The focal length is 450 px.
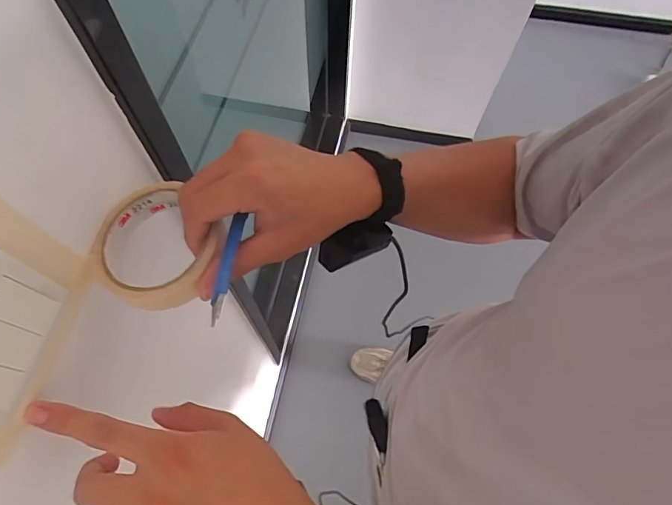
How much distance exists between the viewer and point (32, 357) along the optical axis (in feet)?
0.859

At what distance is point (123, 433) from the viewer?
30.2 centimetres

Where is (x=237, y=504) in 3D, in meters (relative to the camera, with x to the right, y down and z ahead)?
(-0.066, 0.165, 0.306)

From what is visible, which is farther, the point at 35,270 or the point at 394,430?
the point at 394,430

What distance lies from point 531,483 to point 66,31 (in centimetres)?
37.0

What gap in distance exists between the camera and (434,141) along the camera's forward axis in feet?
6.564

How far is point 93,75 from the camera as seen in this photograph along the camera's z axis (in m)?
0.270

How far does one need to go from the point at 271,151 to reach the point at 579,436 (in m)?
0.239

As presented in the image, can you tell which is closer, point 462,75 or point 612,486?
point 612,486

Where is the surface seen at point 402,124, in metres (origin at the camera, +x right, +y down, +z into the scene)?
(0.286, -0.571, 1.962)

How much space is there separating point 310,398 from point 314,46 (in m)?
1.217

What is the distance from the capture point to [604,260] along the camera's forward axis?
269mm

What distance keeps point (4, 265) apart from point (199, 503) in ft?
0.634

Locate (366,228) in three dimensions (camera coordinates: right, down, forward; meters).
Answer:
(0.023, -0.021, 0.361)

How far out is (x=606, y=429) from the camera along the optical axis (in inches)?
9.28

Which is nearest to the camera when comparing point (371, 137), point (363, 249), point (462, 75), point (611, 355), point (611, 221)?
point (611, 355)

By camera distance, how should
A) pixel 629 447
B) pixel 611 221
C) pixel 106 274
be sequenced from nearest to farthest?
pixel 629 447 < pixel 611 221 < pixel 106 274

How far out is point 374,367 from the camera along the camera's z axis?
1518 mm

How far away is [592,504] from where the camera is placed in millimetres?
232

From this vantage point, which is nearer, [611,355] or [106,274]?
[611,355]

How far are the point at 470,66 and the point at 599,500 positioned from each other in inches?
64.84

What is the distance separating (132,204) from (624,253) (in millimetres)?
323

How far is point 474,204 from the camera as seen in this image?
0.438m
